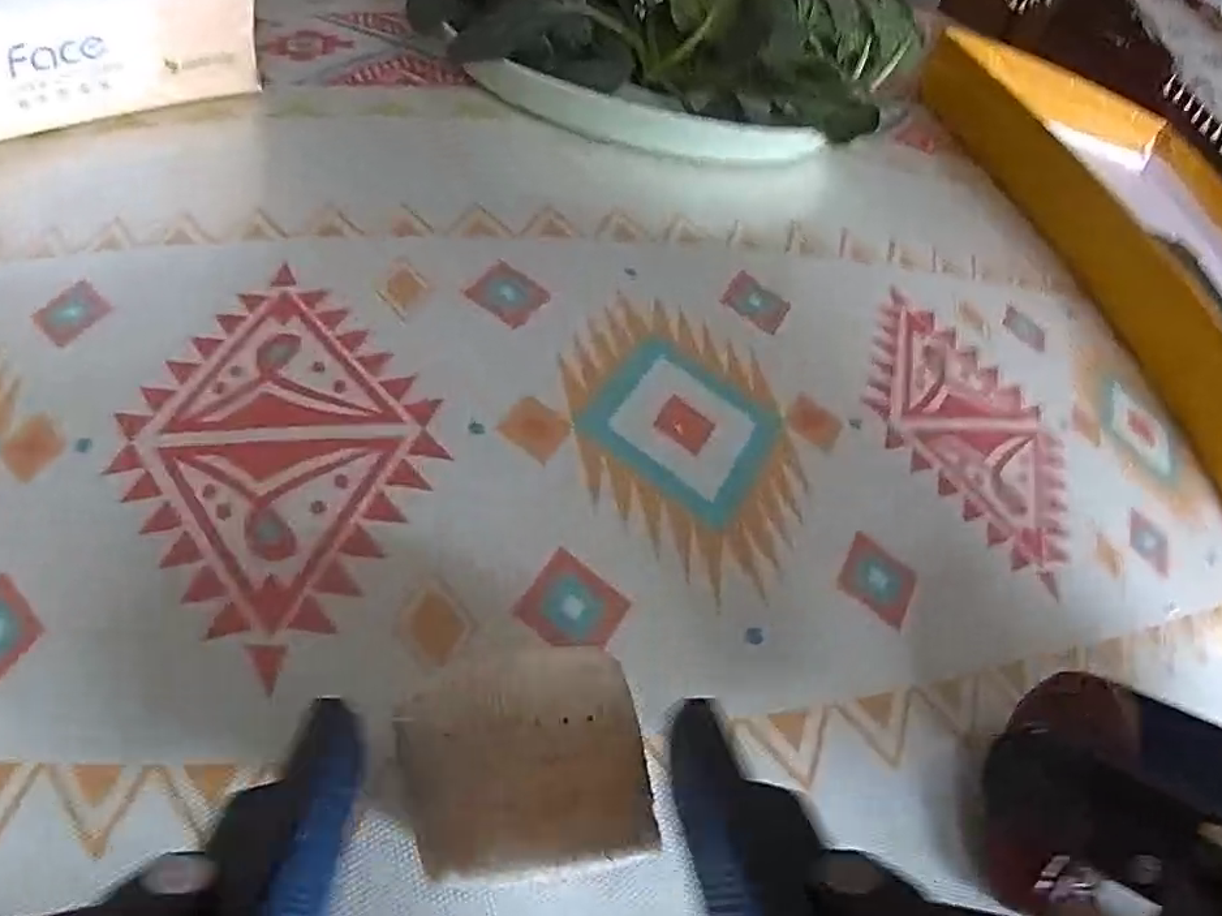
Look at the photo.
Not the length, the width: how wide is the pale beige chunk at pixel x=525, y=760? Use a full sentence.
The true width of the pale beige chunk at pixel x=525, y=760 is 3.6 cm.

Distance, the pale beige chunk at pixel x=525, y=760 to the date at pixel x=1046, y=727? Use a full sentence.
As the crow flies, the pale beige chunk at pixel x=525, y=760 to the date at pixel x=1046, y=727 is 9.2 cm.

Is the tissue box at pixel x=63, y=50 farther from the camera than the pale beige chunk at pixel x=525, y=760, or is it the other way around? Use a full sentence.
Ranking the tissue box at pixel x=63, y=50 and the pale beige chunk at pixel x=525, y=760 by depth, the farther comes out as the tissue box.

